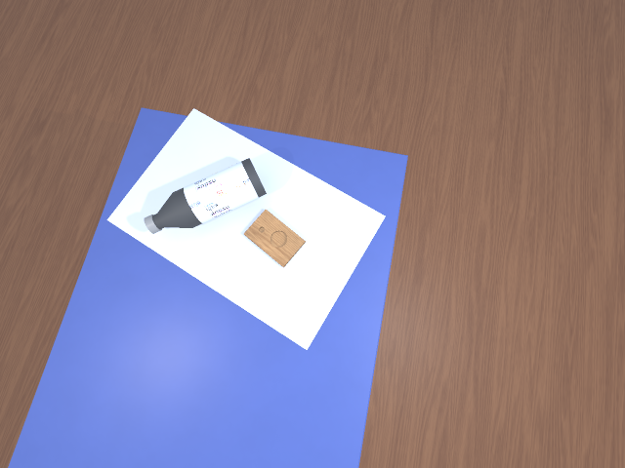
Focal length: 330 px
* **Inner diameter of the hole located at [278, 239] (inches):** 1.1
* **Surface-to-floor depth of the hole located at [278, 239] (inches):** 0.2
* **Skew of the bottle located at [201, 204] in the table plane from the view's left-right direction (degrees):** 26
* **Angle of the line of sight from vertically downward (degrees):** 13
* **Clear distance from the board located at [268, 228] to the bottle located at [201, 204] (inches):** 0.9
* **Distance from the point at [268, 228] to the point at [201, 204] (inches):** 4.5
